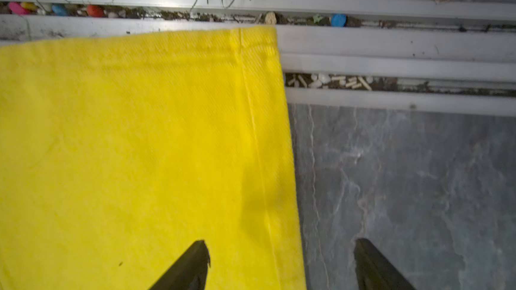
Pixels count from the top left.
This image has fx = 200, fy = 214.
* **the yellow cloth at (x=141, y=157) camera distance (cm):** 11.4
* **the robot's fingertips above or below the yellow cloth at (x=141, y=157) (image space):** below
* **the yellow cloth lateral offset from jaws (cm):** left by 7.6
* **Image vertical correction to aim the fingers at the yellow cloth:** up
